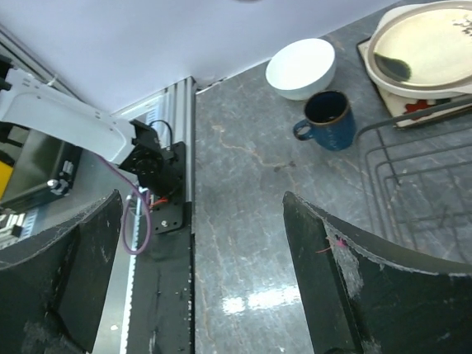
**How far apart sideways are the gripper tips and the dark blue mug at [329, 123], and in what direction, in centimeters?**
17 right

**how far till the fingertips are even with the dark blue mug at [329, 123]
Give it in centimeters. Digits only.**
24

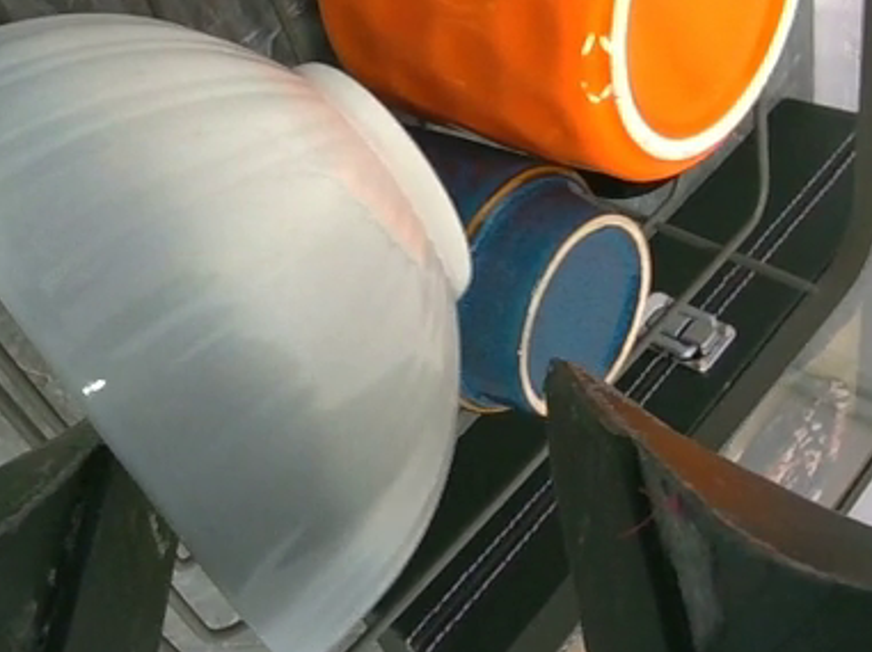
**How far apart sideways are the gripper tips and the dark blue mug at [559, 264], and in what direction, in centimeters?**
4 right

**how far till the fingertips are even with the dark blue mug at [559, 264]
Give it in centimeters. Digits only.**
4

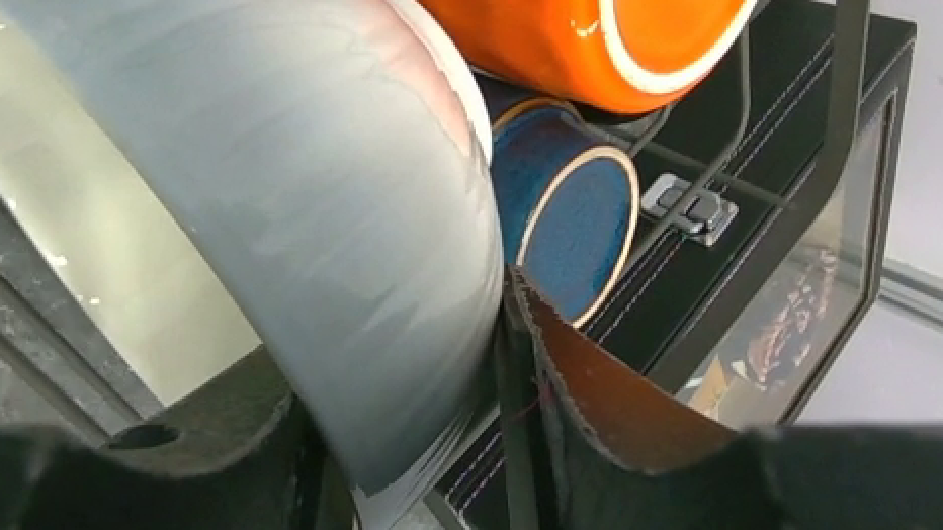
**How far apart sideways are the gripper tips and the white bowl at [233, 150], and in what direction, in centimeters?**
2 left

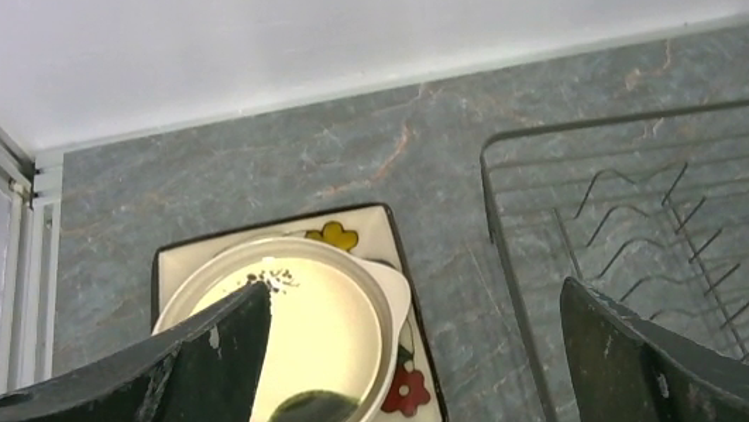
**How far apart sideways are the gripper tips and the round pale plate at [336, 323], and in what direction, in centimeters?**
7 left

